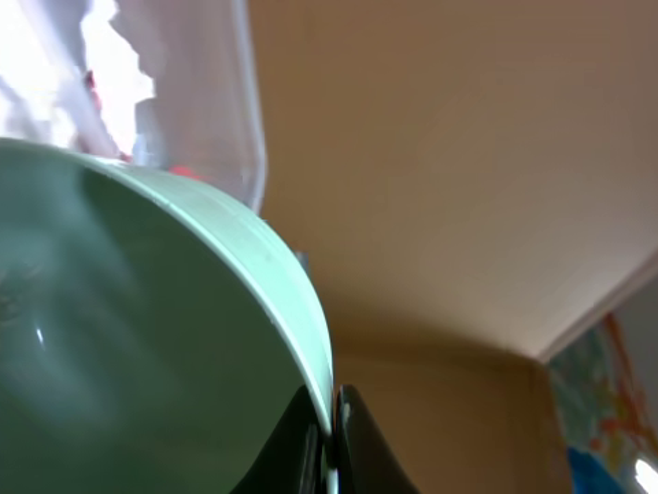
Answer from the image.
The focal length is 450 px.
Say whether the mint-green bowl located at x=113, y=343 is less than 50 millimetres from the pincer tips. no
